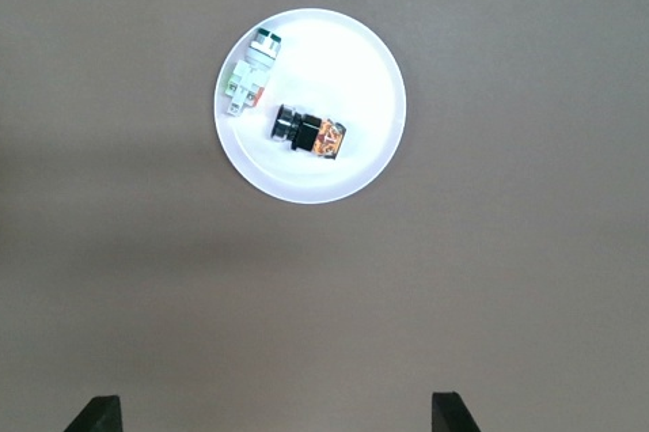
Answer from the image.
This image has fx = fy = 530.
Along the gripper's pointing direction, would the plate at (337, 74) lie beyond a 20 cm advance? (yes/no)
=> yes
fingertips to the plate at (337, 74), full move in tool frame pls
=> 40 mm to the right, 153 mm up, 367 mm forward
